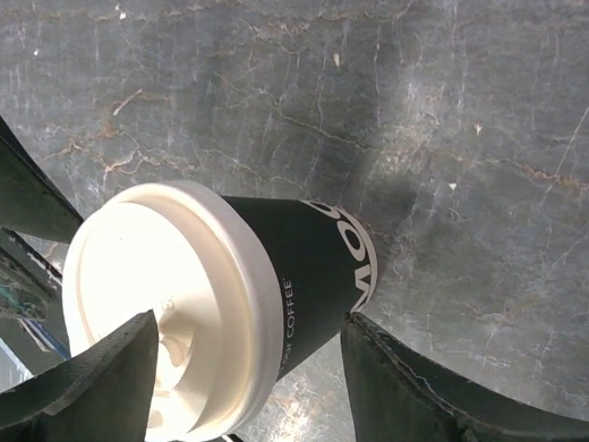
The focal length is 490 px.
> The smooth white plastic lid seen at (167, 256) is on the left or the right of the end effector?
left
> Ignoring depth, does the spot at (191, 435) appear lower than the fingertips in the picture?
yes
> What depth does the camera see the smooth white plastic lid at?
around 14.2 cm
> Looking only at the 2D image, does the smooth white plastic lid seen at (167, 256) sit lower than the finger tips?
no
